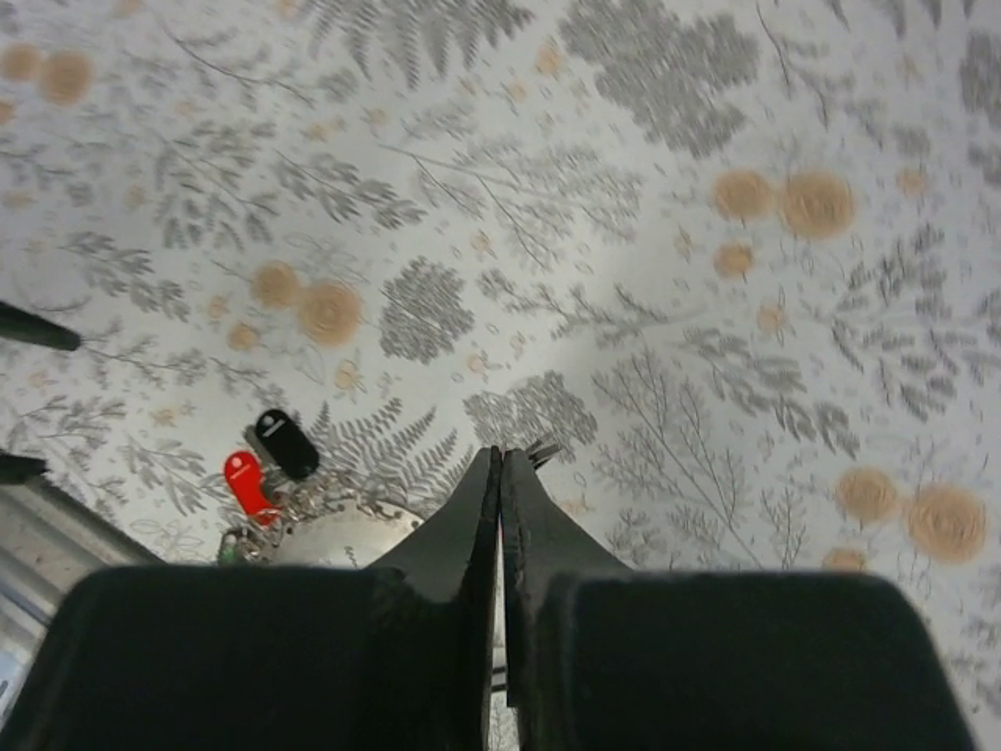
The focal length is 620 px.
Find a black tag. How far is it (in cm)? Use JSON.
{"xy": [283, 438], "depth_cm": 36.4}
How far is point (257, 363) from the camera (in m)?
0.375
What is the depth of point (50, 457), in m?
0.387
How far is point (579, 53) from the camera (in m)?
0.369
